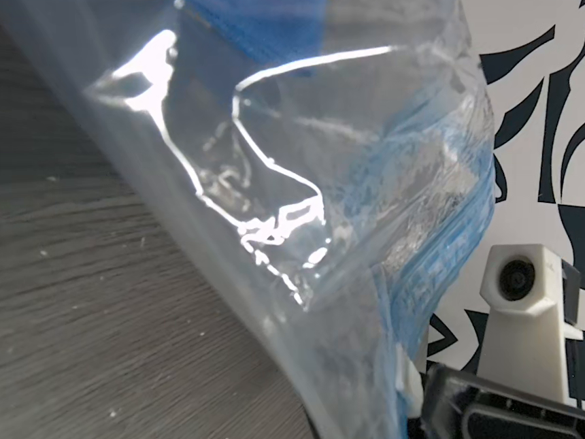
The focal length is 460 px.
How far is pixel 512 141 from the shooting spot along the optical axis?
1.960 feet

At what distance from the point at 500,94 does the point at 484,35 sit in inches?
3.19

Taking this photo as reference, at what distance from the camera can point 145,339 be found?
180 mm

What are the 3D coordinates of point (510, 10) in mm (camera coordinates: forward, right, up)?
(586, 298, 268)

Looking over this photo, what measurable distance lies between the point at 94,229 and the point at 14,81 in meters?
0.04

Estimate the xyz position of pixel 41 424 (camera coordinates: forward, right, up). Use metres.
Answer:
(0.150, -0.070, -0.056)

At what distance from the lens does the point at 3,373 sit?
14.0cm

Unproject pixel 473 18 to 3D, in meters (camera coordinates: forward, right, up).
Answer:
(0.613, 0.256, 0.265)

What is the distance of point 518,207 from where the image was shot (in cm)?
59.9

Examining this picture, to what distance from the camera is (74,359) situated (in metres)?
0.16

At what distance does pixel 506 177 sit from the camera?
1.987ft

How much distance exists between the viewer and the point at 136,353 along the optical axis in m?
0.18

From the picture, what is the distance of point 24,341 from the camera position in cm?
14.3

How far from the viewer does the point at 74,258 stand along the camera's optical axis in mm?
154
